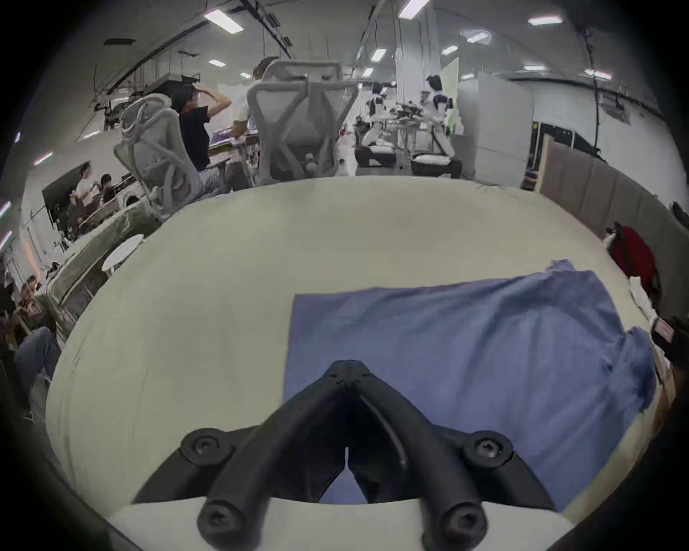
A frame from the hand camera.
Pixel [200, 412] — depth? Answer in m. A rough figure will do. 0.15
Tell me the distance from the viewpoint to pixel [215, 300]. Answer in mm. 288
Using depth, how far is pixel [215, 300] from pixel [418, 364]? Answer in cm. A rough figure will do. 31
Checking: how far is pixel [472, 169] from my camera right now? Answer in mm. 2400
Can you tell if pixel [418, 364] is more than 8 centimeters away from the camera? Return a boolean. true
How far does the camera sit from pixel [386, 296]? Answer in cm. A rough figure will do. 27
